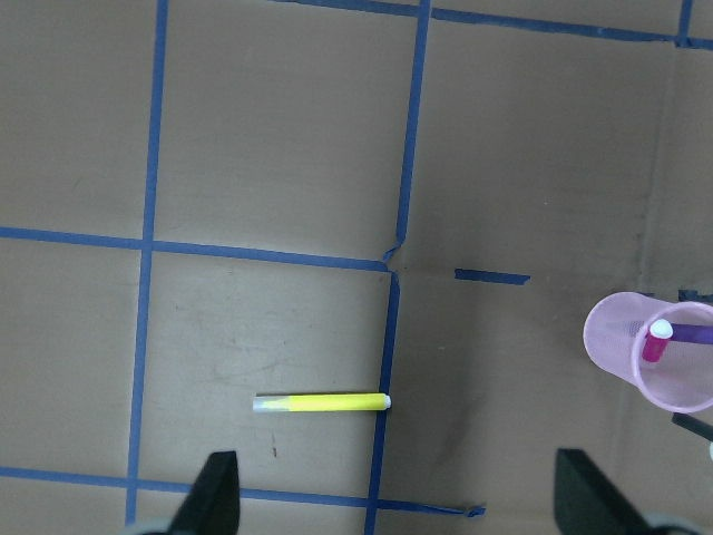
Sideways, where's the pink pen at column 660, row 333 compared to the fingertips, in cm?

22.8 cm to the right, approximately.

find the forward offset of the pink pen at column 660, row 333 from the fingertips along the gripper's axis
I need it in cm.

About 24.9 cm, forward only.

